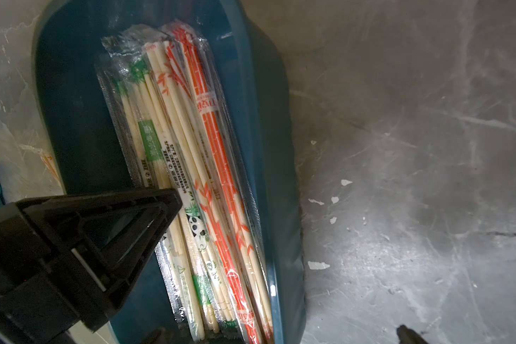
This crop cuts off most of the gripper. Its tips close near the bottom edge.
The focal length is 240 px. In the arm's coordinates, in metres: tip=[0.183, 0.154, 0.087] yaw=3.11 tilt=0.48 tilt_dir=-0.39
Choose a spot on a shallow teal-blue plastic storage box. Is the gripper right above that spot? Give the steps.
Shallow teal-blue plastic storage box: at (82, 17)
Spot straight below the gripper: (328, 249)
Error right in the image ~ -0.137 m
Error up in the image ~ 0.131 m
Image right, in the arm's axes = (cos(yaw), sin(yaw)) = (cos(3.11), sin(3.11)) = (-1.000, 0.032)
Image up, in the arm's axes = (-sin(yaw), cos(yaw)) = (-0.032, -1.000)
Move = error right * image right + error up * image up = -0.137 * (-1.000, 0.032) + 0.131 * (-0.032, -1.000) = (0.133, -0.135) m
Goal = tip + move = (0.183, 0.154) + (0.133, -0.135) = (0.316, 0.019) m
Distance to move = sqrt(0.133**2 + (-0.135)**2) = 0.190 m
Lined up (within 0.02 m)? 0.190 >= 0.02, so no
